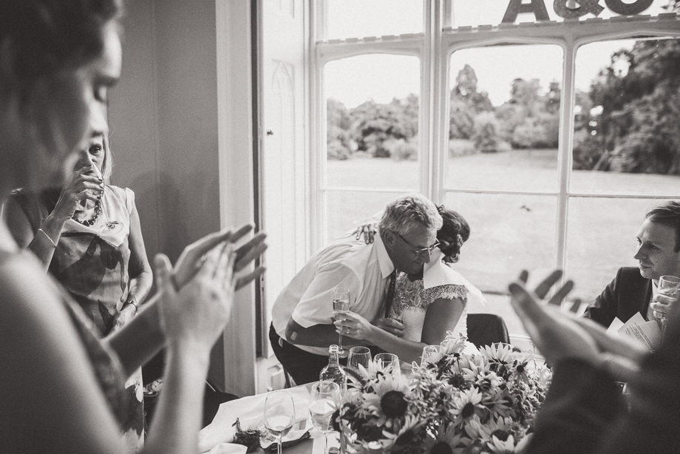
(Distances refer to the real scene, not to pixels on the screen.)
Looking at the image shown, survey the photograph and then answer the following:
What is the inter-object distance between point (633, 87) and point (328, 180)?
215cm

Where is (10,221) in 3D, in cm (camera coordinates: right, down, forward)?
(-106, -2, 173)

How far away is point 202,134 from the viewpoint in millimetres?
3168

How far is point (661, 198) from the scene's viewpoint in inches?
122

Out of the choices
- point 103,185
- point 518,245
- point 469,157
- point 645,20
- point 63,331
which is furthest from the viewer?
point 518,245

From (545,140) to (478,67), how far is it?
0.69 metres

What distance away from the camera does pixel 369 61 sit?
147 inches

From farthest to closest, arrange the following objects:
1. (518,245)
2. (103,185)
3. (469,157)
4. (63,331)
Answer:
(518,245), (469,157), (103,185), (63,331)

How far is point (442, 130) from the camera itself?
3589 mm

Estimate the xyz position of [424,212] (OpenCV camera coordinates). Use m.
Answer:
(0.36, -0.06, 2.17)

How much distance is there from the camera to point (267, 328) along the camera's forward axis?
3350mm

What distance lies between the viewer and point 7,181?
547 millimetres

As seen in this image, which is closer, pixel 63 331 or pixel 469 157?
pixel 63 331

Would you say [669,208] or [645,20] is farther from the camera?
[645,20]

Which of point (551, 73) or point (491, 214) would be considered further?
point (491, 214)

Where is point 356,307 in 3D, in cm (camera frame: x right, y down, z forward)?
(8, 36, 231)

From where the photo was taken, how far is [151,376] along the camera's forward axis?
281 cm

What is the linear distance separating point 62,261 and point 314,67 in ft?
8.05

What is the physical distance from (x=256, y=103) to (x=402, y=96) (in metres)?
1.11

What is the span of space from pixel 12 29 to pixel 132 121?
2.88m

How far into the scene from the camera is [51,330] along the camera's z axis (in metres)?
0.48

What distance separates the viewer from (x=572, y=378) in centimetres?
68

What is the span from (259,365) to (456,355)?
2.29 meters
